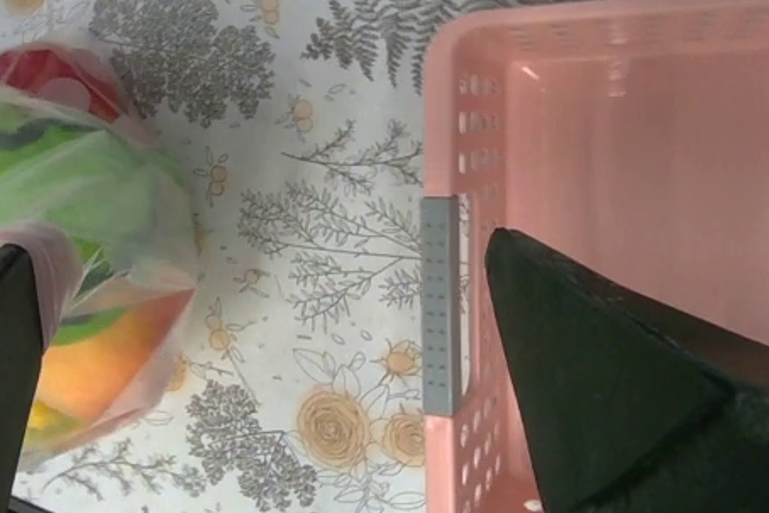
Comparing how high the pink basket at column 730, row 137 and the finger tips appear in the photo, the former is higher.
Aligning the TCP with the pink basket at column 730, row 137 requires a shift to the right.
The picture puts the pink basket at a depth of 28.8 centimeters.
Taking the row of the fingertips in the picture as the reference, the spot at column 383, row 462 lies below it.
